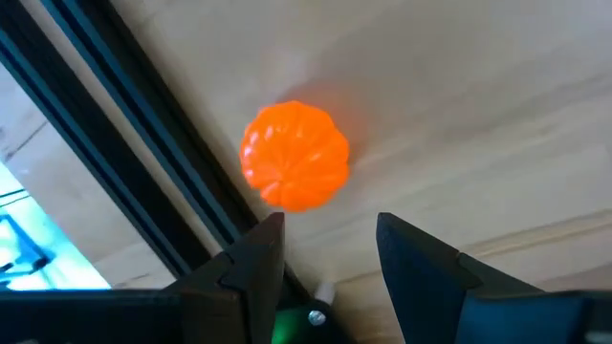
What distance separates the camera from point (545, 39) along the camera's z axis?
0.377 ft

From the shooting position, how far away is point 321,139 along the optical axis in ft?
0.416

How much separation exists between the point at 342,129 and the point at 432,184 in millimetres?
51

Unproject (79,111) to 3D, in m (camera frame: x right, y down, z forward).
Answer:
(-0.134, -0.037, 0.180)

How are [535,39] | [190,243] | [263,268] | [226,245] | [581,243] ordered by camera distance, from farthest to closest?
1. [190,243]
2. [226,245]
3. [581,243]
4. [535,39]
5. [263,268]

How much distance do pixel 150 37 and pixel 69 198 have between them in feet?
0.508

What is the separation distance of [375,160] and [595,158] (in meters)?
0.089

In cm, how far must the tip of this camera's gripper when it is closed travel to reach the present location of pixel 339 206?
5.9

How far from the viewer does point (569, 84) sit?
0.119 m

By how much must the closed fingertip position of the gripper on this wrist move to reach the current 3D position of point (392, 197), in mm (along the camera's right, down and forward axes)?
(33, -8, 49)

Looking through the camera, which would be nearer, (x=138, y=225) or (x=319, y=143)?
(x=319, y=143)

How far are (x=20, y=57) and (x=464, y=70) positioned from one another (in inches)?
8.92

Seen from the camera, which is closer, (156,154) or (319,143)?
(319,143)

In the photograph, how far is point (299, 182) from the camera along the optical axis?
129 millimetres

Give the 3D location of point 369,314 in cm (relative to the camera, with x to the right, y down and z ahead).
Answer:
(3.9, 8.9, 19.5)

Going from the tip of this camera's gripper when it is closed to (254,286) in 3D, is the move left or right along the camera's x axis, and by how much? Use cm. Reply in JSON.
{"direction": "left", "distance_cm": 2.1}

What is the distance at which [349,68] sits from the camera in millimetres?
138

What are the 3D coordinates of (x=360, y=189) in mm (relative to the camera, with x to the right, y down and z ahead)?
(27, 8, 161)

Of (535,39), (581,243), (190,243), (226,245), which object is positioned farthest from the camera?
(190,243)

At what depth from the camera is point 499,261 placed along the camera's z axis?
157 millimetres

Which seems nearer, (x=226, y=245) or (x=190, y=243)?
(x=226, y=245)

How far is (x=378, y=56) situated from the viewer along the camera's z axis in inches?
5.24

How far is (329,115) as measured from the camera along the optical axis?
149 mm

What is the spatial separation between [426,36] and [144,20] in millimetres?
135

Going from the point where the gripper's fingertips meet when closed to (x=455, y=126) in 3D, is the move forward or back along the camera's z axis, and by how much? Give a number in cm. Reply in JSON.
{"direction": "forward", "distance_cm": 2.7}

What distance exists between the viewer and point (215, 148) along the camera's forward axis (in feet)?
0.573

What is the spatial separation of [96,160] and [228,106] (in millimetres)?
95
